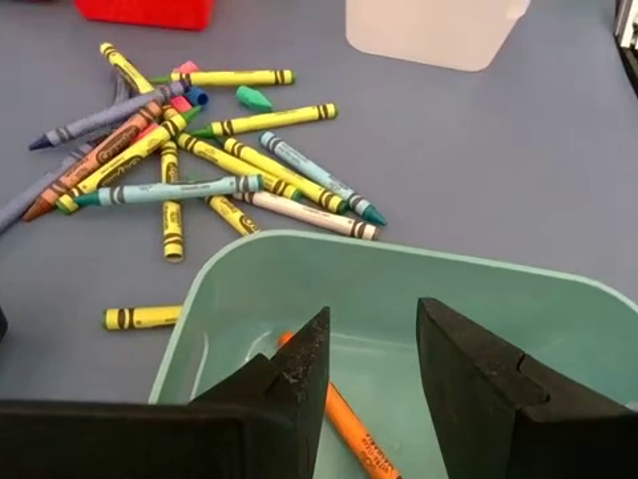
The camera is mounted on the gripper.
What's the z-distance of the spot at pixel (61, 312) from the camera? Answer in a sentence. The spot at pixel (61, 312) is at a depth of 188 millimetres.
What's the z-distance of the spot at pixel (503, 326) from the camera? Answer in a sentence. The spot at pixel (503, 326) is at a depth of 171 millimetres.
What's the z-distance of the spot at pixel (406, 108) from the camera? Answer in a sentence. The spot at pixel (406, 108) is at a depth of 289 millimetres.
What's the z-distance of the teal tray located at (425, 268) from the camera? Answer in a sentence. The teal tray located at (425, 268) is at a depth of 152 millimetres.
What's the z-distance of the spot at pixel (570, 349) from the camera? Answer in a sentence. The spot at pixel (570, 349) is at a depth of 163 millimetres.
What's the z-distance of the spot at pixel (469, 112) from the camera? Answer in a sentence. The spot at pixel (469, 112) is at a depth of 293 millimetres.
